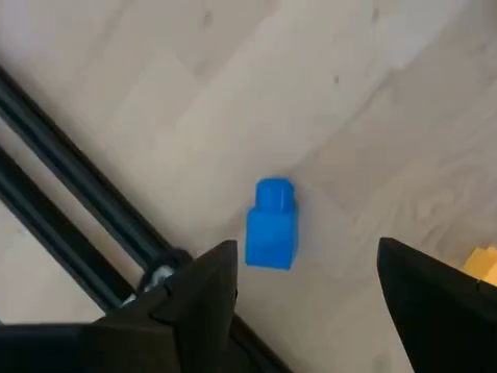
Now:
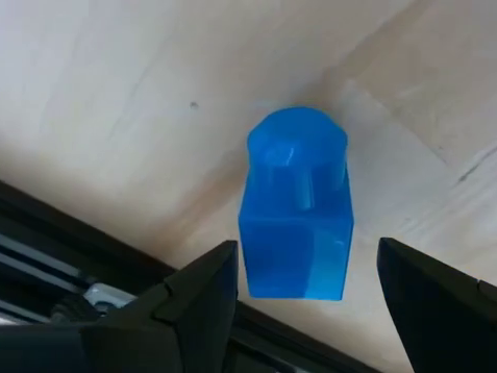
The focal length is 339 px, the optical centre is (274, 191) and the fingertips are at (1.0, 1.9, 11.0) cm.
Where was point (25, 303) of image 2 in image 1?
[109, 279]
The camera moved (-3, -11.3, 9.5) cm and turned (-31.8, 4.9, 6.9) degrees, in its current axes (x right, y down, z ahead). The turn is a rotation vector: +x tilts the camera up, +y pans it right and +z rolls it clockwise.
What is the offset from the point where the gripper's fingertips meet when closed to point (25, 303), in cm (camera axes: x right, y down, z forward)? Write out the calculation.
In image 1: (109, 279)
Lens distortion: small
With the camera's turn undone = (109, 279) rotated by (31.8, -4.9, -6.9) degrees = (72, 108)
Parallax in y = 108 - 303 = -195 px
Pixels from centre = 108 - 191 = -83 px
Depth = (focal length * move down - pixels from centre * move ahead) / parallax = (339 * (-11.3) - (-83) * 9.5) / (-195) = (-3830.7 - (-788.5)) / (-195) = -3042.2 / (-195) = 15.6 cm
Right of the camera ≈ -11.6 cm
Down from the camera ≈ 5.3 cm
From the fingertips = (right, down, depth) - fingertips = (-11.6, 5.3, 15.6) - (1.0, 1.9, 11.0) = (-12.6, 3.4, 4.6) cm
Between the fingers? no
